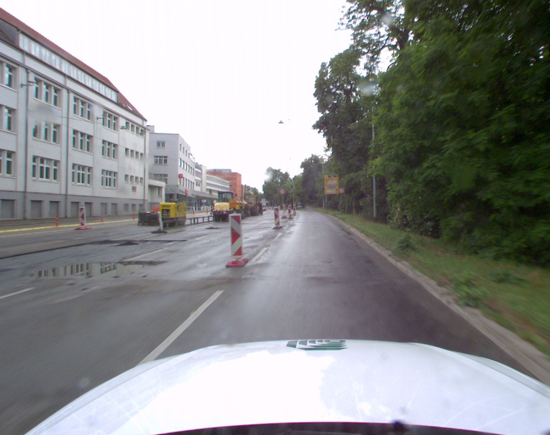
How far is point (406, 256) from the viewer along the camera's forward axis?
332 inches

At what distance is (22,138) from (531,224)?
39944 millimetres

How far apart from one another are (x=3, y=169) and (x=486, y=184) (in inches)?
1475

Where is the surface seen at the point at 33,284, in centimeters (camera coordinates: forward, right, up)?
(733, -447, -122)

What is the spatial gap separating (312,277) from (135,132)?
56214 millimetres

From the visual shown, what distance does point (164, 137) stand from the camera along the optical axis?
80.1m

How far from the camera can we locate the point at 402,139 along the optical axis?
10737mm

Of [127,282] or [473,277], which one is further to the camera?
[127,282]

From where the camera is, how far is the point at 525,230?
9396 millimetres

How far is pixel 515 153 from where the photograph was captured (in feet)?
29.6

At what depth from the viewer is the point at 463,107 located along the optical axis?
9465 mm

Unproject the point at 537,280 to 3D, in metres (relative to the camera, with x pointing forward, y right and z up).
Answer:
(6.07, 4.72, -1.11)

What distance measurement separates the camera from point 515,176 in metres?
9.08

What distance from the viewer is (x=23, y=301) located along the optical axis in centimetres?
618

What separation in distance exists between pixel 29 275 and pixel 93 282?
73.1 inches

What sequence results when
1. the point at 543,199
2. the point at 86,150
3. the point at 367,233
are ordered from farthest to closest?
the point at 86,150
the point at 367,233
the point at 543,199

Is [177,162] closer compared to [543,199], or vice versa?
[543,199]

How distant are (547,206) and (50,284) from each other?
11.8 metres

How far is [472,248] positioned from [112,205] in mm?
48647

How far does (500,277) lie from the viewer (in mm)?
6468

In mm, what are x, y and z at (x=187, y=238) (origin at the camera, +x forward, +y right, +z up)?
(16229, -3703, -874)

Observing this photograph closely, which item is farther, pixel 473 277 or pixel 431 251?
pixel 431 251

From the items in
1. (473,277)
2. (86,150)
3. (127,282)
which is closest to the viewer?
(473,277)
